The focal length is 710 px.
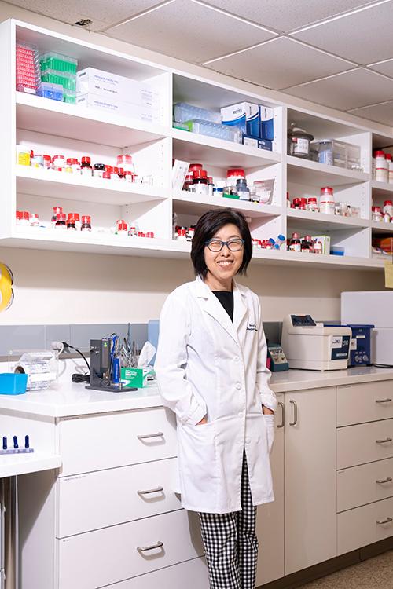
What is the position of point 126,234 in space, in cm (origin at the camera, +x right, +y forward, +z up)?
(-28, 286, 24)

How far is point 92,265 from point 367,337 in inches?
65.1

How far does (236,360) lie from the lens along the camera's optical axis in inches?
96.0

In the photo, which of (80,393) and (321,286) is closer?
(80,393)

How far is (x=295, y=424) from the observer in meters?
3.06

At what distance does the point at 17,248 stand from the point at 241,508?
52.7 inches

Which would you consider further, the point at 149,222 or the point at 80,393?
the point at 149,222

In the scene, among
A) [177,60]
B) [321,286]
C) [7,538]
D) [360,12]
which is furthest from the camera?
[321,286]

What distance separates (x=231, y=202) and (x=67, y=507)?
5.14 feet

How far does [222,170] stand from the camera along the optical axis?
363 cm

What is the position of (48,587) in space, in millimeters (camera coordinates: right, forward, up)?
(-472, 2262, -935)

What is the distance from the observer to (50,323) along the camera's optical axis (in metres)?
2.95

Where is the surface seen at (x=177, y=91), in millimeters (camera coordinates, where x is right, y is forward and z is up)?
(-87, 3207, 918)

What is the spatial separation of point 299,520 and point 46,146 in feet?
6.27

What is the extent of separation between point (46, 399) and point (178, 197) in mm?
1052

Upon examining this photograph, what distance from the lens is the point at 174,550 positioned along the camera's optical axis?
2.53 metres

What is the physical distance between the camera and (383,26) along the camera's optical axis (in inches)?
120

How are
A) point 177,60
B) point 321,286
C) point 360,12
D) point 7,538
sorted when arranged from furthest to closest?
point 321,286
point 177,60
point 360,12
point 7,538

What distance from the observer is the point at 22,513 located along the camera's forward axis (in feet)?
8.05

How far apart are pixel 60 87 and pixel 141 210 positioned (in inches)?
24.8

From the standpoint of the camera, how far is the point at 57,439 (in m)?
2.23

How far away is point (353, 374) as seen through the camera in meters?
3.41

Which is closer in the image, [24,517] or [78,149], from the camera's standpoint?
[24,517]
